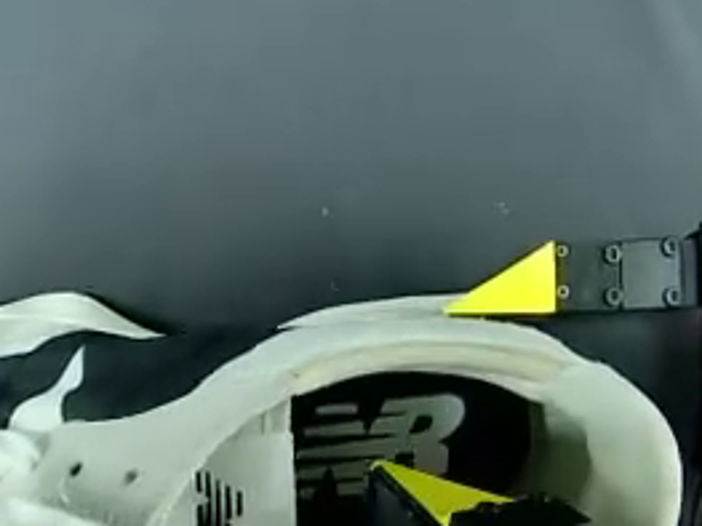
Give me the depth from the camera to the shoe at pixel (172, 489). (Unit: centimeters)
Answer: Looks like 9.5 centimeters.
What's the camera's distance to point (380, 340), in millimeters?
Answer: Estimated at 123 millimeters.
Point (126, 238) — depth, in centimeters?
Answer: Point (126, 238) sits about 19.5 centimeters away.
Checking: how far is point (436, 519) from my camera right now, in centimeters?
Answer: 8.5 centimeters, roughly.
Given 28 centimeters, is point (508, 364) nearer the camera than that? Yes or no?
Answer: Yes
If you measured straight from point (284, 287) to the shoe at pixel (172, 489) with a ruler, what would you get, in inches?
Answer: roughly 4.3 inches
